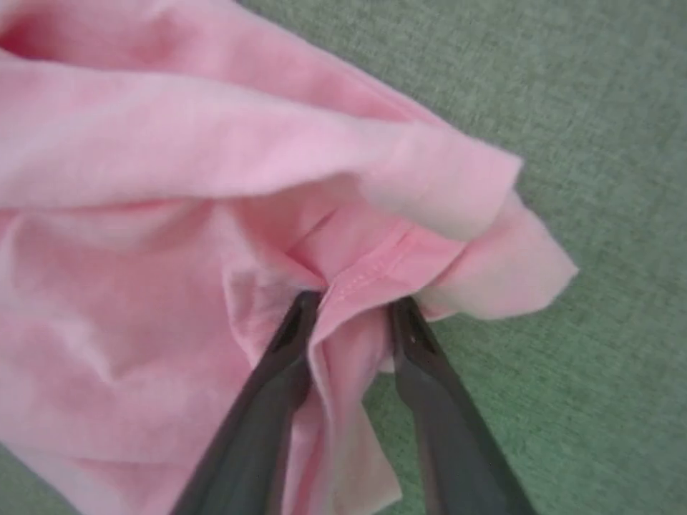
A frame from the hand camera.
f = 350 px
Prompt: Give me the depth of the surface at (598,189).
Response: 8.7cm

Prompt: Give me the depth of the surface at (682,425).
Response: 9.0cm

Prompt: Give me the depth of the surface at (647,314).
Response: 8.8cm

Prompt: Give me the depth of the surface at (621,345).
Response: 9.0cm

Prompt: Give me the depth of the surface at (504,121).
Response: 8.8cm

Prompt: Give me the depth of the surface at (313,318).
Response: 8.8cm

Prompt: Tell me the distance between the camera and the surface at (367,257).
Response: 9.3cm

